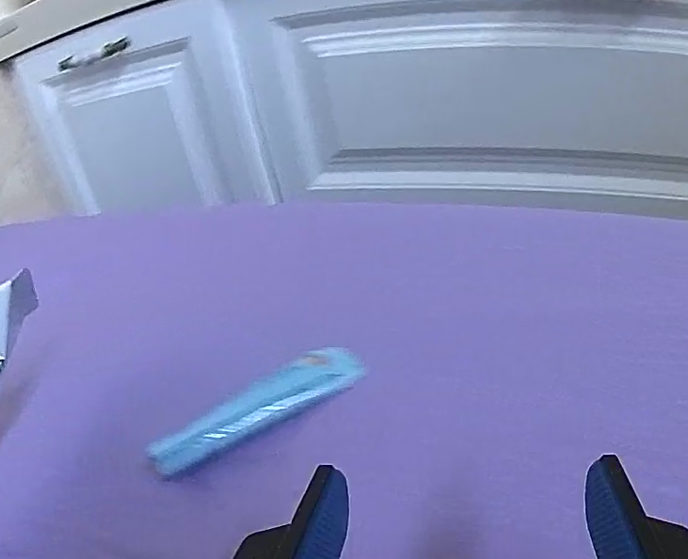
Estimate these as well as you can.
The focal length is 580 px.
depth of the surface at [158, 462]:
0.193 meters
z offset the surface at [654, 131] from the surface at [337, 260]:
0.215 meters
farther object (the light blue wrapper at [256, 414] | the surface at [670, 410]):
The light blue wrapper at [256, 414]
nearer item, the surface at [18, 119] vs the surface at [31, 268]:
The surface at [31, 268]
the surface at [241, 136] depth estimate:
0.671 meters
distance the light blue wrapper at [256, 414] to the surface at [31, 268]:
0.261 meters
